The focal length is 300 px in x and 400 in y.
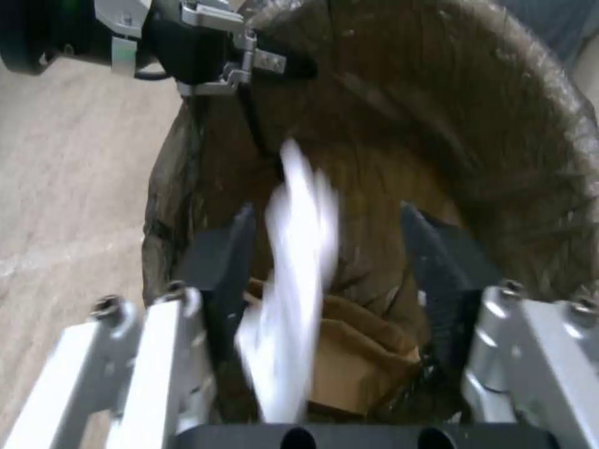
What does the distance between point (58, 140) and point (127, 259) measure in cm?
55.7

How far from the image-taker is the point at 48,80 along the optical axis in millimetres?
1213

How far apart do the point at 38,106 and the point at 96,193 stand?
0.57 meters

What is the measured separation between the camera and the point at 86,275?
654 millimetres

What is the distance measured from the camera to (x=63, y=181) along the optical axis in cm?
84.3

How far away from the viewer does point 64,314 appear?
0.60 meters

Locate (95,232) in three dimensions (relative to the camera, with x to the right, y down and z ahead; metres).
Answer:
(-0.486, 0.008, 0.723)

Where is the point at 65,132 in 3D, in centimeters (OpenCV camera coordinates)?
(-76.5, -23.4, 98.8)

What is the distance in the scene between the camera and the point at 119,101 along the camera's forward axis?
3.531ft

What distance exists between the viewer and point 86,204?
2.563 ft

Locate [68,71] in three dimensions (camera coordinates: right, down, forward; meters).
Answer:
(-0.951, -0.483, 1.244)

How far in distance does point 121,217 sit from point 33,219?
23.1 cm

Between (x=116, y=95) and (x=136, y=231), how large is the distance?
0.60m

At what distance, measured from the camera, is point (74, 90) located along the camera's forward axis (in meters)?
1.15

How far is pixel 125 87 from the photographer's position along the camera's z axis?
113.1 centimetres

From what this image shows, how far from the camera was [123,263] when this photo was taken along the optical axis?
0.67 meters
